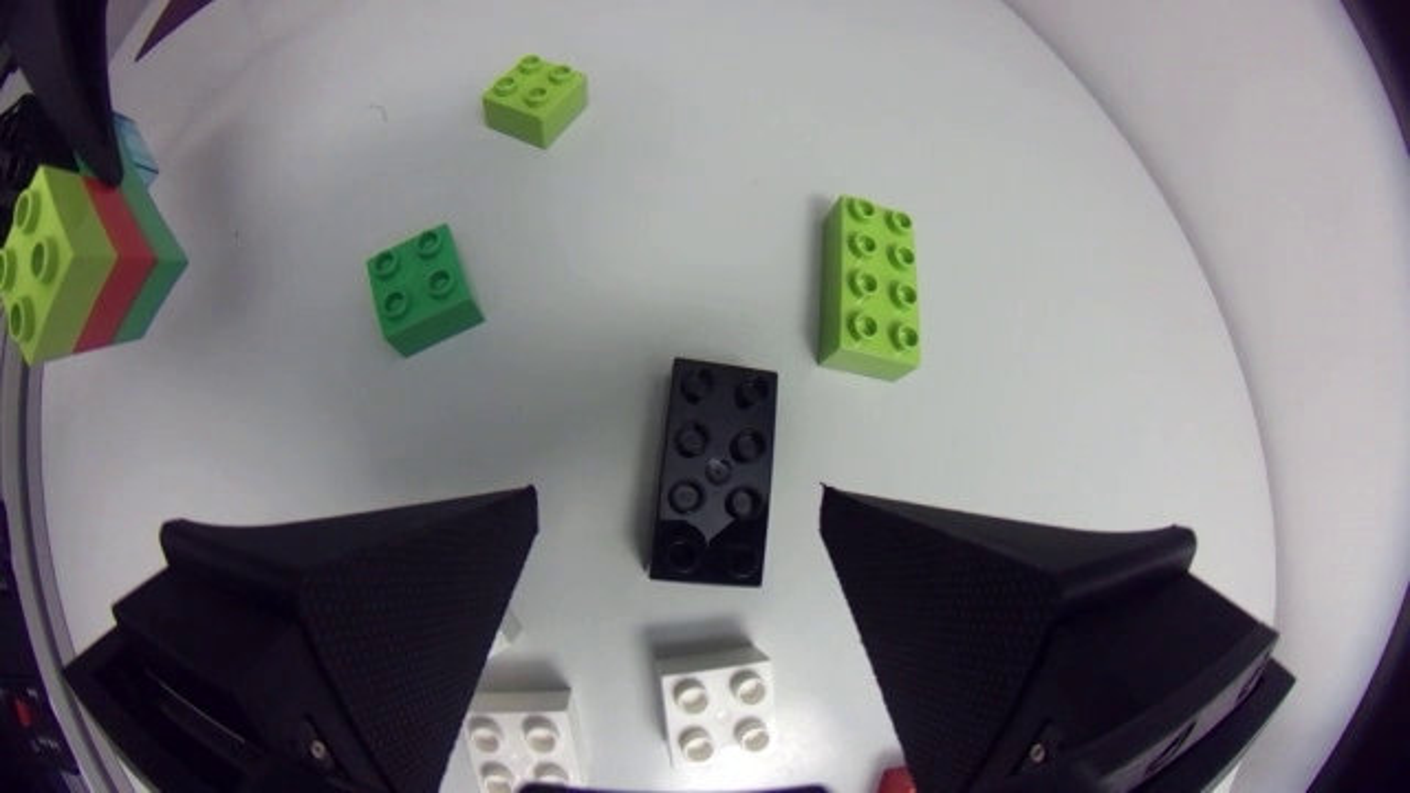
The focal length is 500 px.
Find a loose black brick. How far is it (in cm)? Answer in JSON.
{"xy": [717, 450], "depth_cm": 13.7}
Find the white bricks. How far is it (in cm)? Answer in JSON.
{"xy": [714, 705], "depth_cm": 11.6}
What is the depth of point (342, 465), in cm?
13.7
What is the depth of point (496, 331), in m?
0.158
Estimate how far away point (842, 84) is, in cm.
22.2
